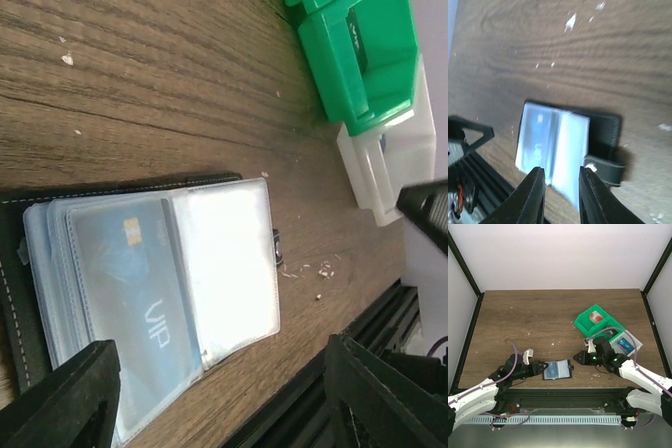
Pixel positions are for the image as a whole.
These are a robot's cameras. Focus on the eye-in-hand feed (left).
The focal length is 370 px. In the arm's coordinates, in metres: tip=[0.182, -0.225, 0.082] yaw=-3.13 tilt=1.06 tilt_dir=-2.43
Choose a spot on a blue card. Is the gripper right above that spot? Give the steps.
Blue card: at (137, 299)
Going straight down, the gripper lands at: (86, 341)
Gap right in the image ~ 0.024 m
Gap up in the image ~ 0.015 m
Image right, in the arm's axes = (cos(yaw), sin(yaw)) = (cos(-3.13), sin(-3.13)) = (-1.000, -0.012)
Image up, in the arm's axes = (-sin(yaw), cos(yaw)) = (0.012, -1.000)
Move = gap right * image right + gap up * image up = 0.024 * (-1.000, -0.012) + 0.015 * (0.012, -1.000) = (-0.024, -0.015) m
Target = tip + move = (0.182, -0.225) + (-0.024, -0.015) = (0.158, -0.240) m
Length of the move = sqrt((-0.024)**2 + (-0.015)**2) = 0.028 m
Lined up (within 0.02 m)? 0.028 >= 0.02, so no
